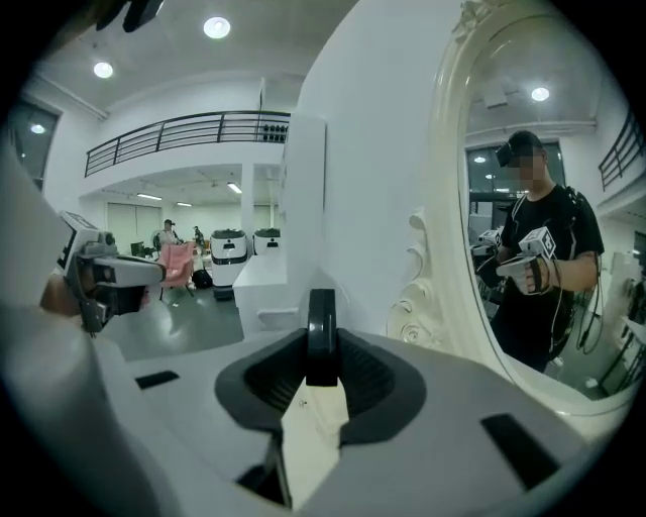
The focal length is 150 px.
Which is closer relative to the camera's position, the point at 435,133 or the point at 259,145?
the point at 435,133

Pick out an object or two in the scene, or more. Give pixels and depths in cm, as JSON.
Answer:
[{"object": "flat black makeup compact", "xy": [320, 339], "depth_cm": 9.6}]

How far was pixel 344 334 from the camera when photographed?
9.4cm

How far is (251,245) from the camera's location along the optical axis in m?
2.592

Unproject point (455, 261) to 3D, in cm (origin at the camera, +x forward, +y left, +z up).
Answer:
(18.7, -20.3, -0.6)

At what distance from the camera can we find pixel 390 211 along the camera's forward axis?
1.290 feet

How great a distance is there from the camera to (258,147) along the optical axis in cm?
246.6

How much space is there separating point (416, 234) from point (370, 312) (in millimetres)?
338

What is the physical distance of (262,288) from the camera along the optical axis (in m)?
0.950

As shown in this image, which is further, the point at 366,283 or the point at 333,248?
the point at 333,248

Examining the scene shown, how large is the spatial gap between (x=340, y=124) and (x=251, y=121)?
319.8cm

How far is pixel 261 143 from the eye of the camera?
2.466 meters

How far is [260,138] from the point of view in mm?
2566

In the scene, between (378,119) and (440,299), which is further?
(378,119)

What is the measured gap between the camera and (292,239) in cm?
94.0

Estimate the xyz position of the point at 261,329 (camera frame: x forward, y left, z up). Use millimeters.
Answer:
(1009, 438, -533)

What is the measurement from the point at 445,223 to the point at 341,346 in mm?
236

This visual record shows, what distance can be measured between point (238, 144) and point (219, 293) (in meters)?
2.742
